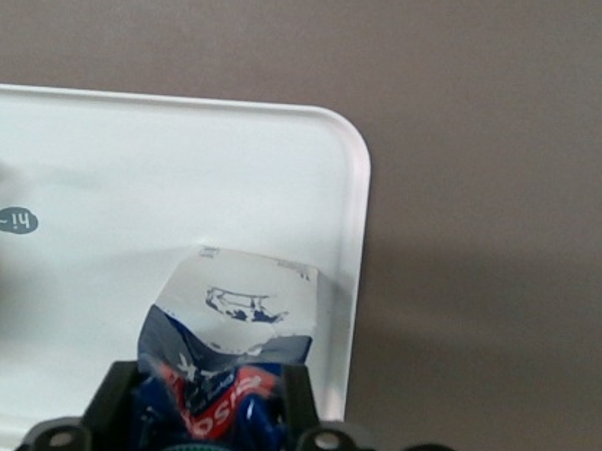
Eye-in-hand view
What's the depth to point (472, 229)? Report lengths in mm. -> 327
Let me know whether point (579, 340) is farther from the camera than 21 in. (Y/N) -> N
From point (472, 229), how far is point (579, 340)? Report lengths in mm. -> 91
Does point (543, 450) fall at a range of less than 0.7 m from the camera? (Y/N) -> Y
